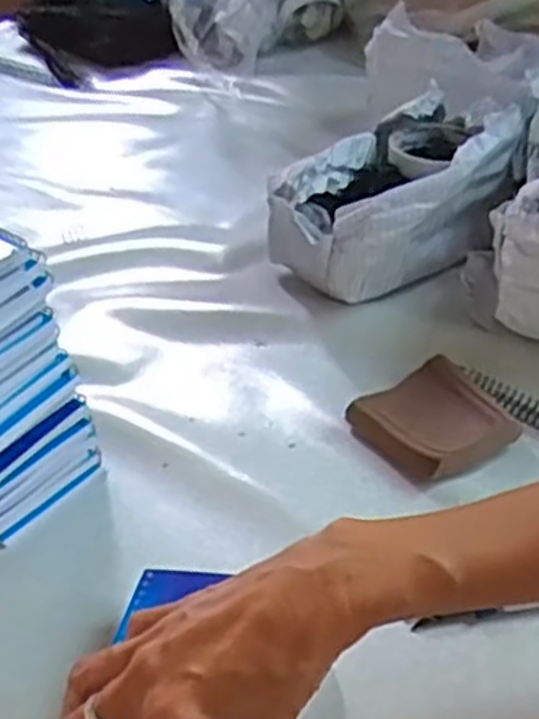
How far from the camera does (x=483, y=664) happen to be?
1.438 feet

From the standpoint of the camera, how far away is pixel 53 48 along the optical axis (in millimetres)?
1274

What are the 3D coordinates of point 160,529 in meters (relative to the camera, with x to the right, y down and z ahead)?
(-0.068, 0.107, 0.547)

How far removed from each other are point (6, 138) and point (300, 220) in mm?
562

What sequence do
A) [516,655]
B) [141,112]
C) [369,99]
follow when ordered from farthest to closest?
[141,112] → [369,99] → [516,655]

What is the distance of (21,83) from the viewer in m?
1.212

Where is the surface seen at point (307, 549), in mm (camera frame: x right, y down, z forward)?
(15, 78, 351)

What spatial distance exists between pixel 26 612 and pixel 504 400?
1.103ft

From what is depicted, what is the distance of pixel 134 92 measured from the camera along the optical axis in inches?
44.65

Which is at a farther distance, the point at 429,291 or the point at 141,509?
the point at 429,291

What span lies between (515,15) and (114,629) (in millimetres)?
821

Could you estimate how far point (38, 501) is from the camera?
22.30 inches

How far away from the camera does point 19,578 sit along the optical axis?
53.4cm

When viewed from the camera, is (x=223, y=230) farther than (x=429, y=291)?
Yes

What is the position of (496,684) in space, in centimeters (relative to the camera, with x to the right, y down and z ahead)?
(11.6, 16.7, 42.8)

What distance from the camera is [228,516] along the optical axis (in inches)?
21.67

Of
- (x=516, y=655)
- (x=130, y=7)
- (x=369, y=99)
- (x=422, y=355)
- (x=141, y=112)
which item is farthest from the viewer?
(x=130, y=7)

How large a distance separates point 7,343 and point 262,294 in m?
0.280

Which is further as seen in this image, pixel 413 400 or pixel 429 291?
pixel 429 291

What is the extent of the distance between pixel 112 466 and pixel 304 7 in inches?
31.30

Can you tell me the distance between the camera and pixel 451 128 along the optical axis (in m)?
0.759

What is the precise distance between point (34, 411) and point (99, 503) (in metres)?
0.074

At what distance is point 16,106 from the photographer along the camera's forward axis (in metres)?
1.165
